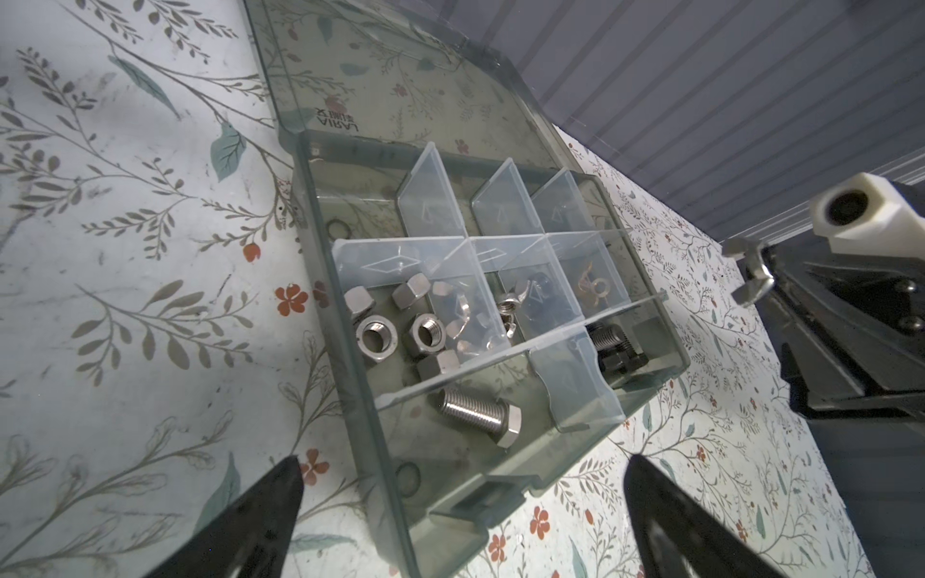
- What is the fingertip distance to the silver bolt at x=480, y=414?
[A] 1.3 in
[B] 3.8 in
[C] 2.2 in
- B
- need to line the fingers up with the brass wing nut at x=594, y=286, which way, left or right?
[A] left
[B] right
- B
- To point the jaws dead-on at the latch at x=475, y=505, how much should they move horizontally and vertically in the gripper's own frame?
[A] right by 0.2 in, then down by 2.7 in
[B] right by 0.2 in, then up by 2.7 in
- A
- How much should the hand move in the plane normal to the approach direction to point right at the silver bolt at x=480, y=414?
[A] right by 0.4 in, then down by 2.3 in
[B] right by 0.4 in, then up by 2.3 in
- A
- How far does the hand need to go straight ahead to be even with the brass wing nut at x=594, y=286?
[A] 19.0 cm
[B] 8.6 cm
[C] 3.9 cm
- A
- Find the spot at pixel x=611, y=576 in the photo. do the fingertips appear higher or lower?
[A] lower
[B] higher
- B
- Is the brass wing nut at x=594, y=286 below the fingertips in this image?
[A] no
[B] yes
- A
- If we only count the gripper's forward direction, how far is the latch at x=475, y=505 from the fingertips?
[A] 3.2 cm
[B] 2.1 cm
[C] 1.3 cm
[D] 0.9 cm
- A
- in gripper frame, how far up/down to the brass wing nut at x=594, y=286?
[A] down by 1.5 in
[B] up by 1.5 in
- A
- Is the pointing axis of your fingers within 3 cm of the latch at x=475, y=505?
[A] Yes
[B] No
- B
